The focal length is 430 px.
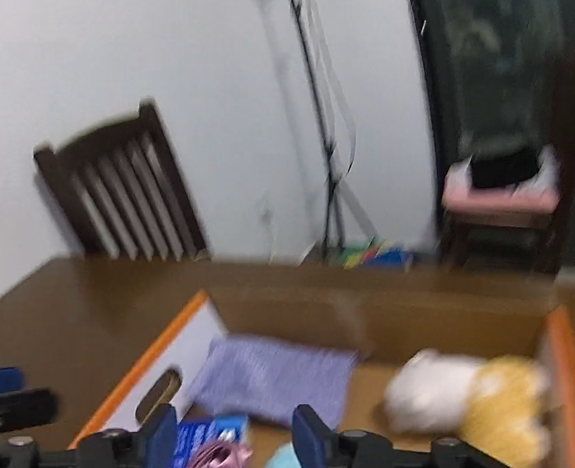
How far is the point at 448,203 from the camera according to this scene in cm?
136.0

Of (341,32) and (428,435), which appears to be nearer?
(428,435)

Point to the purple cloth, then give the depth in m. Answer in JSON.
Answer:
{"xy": [275, 376], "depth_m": 0.341}

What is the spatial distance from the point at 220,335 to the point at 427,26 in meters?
1.551

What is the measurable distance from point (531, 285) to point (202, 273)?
435 millimetres

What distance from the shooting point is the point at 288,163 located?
1.840 m

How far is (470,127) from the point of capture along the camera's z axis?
1701mm

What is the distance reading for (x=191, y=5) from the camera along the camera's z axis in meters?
1.257

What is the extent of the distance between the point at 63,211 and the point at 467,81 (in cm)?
156.3

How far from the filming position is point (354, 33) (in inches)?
60.55

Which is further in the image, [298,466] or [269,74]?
[269,74]

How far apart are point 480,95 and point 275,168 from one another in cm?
93.4

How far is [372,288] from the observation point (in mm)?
484

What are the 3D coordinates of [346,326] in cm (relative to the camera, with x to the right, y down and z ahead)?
(5.3, 8.0, 37.2)

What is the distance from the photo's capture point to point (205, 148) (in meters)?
1.341

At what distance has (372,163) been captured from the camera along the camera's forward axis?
5.802 feet

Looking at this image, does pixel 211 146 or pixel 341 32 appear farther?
pixel 341 32

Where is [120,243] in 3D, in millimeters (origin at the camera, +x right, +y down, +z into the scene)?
(-379, 14, 930)
